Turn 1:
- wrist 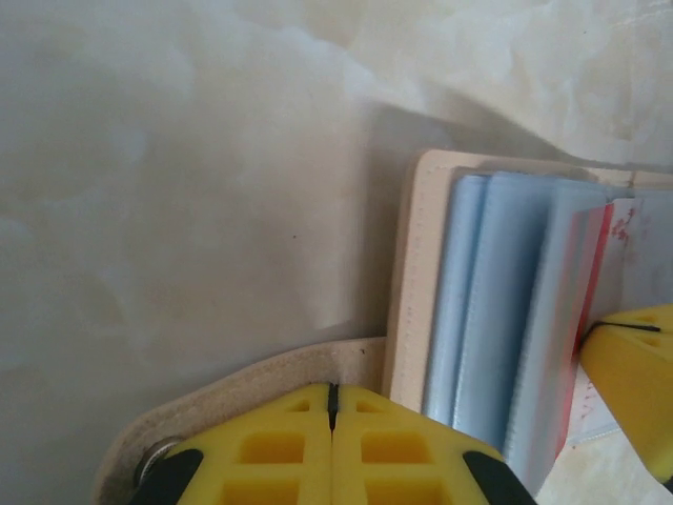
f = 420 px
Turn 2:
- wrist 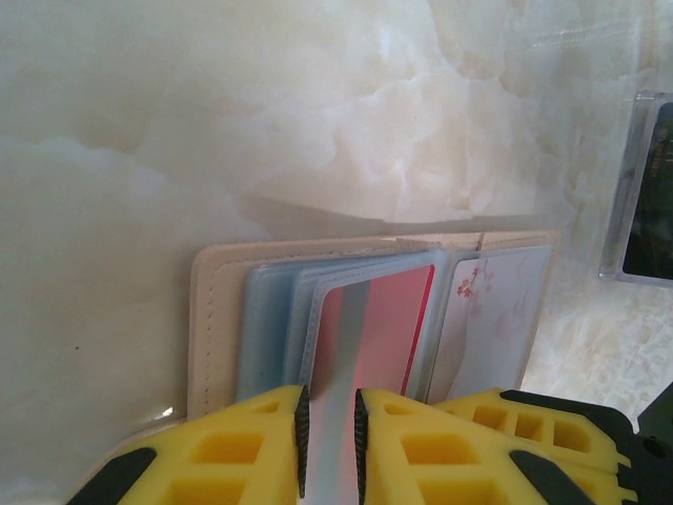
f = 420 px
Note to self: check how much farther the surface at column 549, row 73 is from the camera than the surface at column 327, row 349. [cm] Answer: 5.1 cm
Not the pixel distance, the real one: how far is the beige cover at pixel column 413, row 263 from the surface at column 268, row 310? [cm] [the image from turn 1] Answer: 3.1 cm
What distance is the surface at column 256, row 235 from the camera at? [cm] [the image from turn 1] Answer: 8.0 cm
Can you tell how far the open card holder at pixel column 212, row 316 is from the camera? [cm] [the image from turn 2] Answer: 9.1 cm
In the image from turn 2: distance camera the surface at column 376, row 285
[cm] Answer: 11.6 cm
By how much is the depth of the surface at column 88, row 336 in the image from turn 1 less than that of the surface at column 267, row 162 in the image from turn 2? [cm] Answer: 2.5 cm
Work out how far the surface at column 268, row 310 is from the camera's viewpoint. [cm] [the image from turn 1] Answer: 8.4 cm
